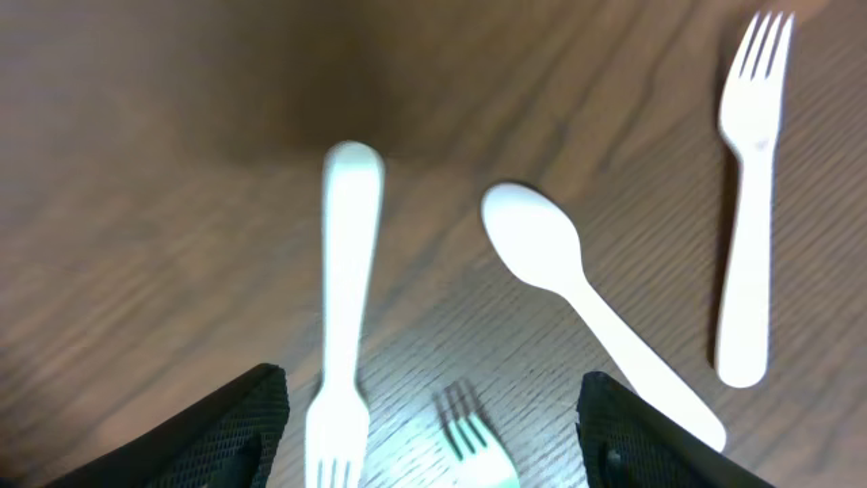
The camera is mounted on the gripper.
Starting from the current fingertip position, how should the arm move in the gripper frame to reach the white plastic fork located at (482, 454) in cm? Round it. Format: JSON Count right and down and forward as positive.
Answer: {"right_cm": 2, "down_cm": 10, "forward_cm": 7}
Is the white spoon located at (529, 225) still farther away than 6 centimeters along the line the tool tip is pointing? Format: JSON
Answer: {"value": true}
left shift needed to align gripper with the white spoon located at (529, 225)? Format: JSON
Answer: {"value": false}
